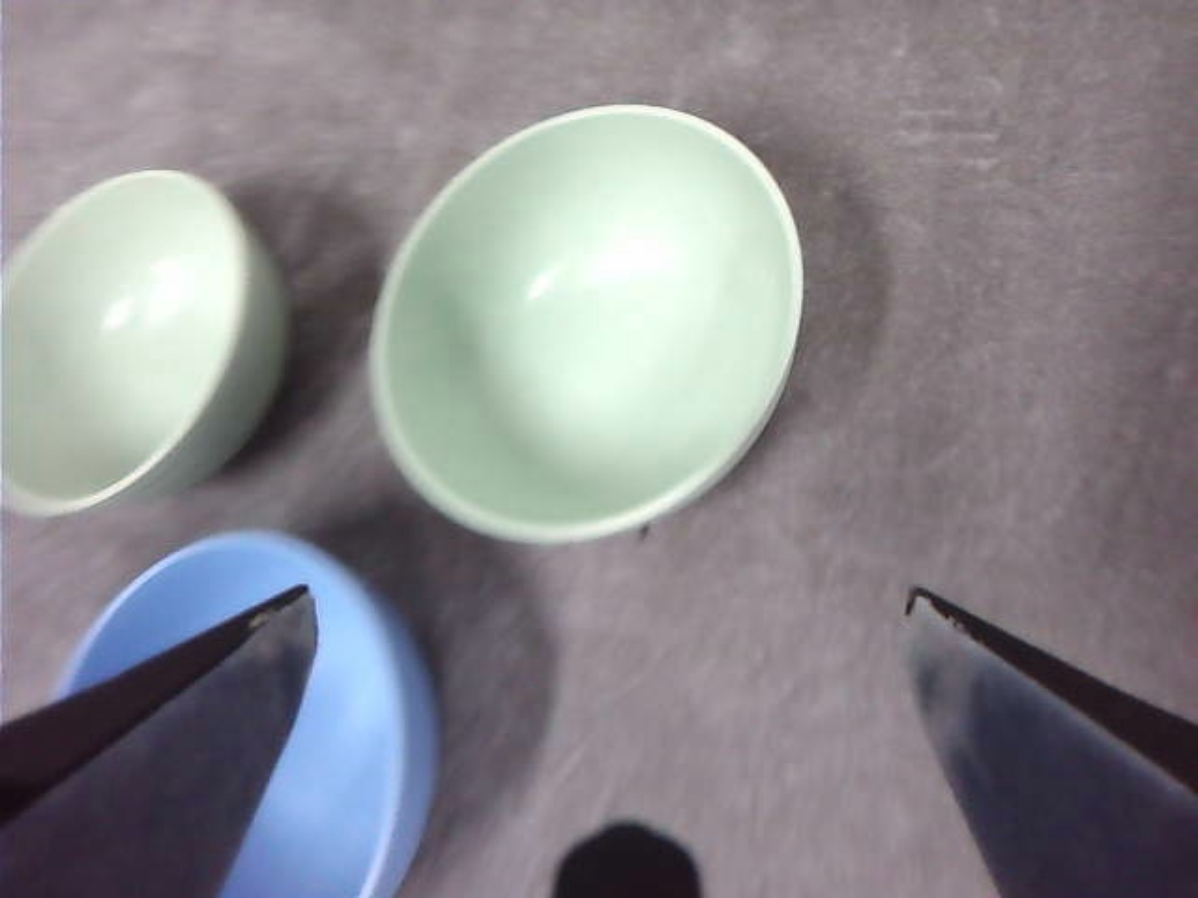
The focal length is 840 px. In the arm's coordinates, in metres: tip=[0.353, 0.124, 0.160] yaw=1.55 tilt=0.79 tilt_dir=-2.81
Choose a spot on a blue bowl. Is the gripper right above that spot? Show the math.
Blue bowl: at (343, 812)
Going straight down, the gripper lands at: (776, 709)
Offset right in the image: about -0.148 m
Offset up in the image: about -0.032 m
Image right, in the arm's axes = (cos(yaw), sin(yaw)) = (cos(1.55), sin(1.55)) = (0.021, 1.000)
Image up, in the arm's axes = (-sin(yaw), cos(yaw)) = (-1.000, 0.021)
Move = offset right * image right + offset up * image up = -0.148 * (0.021, 1.000) + (-0.032) * (-1.000, 0.021) = (0.029, -0.149) m
Goal = tip + move = (0.353, 0.124) + (0.029, -0.149) = (0.382, -0.025) m
Length of the move = sqrt(0.029^2 + (-0.149)^2) = 0.152 m
Lined up (within 0.02 m)? 0.152 >= 0.02, so no
